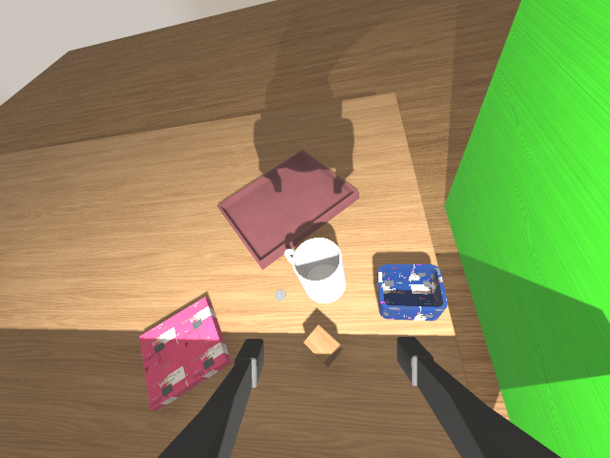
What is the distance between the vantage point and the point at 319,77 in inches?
87.36

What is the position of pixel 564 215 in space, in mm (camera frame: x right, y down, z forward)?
(541, -29, 543)

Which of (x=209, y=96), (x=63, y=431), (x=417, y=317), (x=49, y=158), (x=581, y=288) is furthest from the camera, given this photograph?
(x=209, y=96)

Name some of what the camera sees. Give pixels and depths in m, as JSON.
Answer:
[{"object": "box", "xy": [182, 353], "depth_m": 0.465}, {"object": "block", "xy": [323, 345], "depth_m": 0.400}, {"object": "mug", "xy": [319, 266], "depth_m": 0.530}, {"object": "bin", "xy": [411, 292], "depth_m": 0.467}, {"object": "tray", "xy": [286, 206], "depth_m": 0.640}, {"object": "coin", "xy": [280, 295], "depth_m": 0.514}]

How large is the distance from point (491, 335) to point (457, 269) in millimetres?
281

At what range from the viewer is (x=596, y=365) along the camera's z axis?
19.34 inches

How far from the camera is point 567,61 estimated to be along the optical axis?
512 mm

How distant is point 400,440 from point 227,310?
1.162 ft

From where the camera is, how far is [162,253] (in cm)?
63.9

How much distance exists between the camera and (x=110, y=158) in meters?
0.940

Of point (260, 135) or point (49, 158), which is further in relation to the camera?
point (49, 158)

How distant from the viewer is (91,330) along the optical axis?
557 mm

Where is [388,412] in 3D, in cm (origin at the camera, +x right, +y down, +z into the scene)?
(12.2, 26.8, 38.1)

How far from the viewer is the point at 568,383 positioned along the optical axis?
561 mm

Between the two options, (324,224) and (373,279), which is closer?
(373,279)

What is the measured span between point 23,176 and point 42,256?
0.526 metres

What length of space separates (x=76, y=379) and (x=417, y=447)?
2.011 feet

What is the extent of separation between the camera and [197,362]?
451 millimetres
